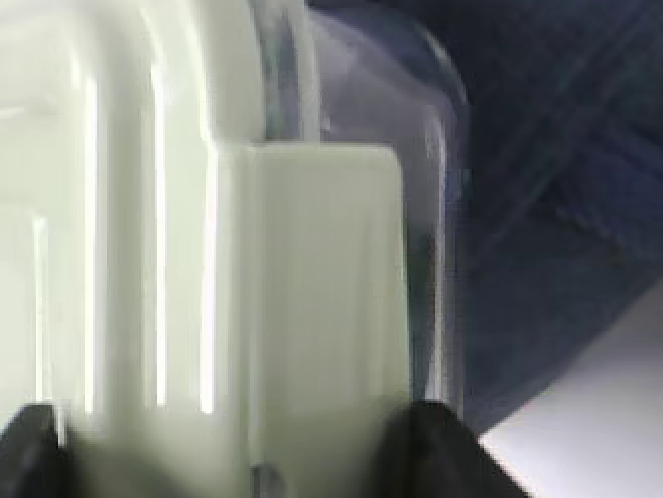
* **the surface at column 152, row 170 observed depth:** 9.6cm
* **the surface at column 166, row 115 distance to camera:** 9.5cm
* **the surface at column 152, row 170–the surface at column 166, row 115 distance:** 0.6cm
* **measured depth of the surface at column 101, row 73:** 9.8cm
